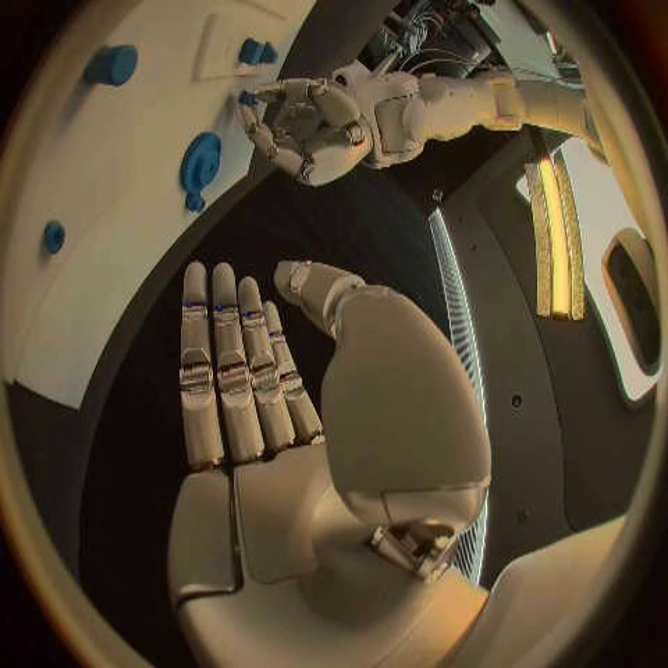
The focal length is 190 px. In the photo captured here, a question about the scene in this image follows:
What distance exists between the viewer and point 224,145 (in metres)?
0.176

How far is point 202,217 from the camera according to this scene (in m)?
0.239

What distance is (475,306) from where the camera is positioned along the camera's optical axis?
1.500 m

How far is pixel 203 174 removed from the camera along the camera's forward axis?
152 millimetres

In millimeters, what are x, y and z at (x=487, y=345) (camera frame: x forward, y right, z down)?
(1281, 1361, 89)

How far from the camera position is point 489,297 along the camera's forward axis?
1.362 meters

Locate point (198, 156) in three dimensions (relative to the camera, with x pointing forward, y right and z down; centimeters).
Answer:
(13.1, -13.5, -14.5)

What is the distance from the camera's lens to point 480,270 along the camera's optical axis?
1.505 metres

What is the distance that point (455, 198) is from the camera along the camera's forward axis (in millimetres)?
2036

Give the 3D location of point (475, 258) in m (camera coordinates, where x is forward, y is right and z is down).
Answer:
(1.596, 1.557, -0.643)

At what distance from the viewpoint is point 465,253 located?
5.731 ft

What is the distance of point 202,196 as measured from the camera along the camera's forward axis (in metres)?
0.198
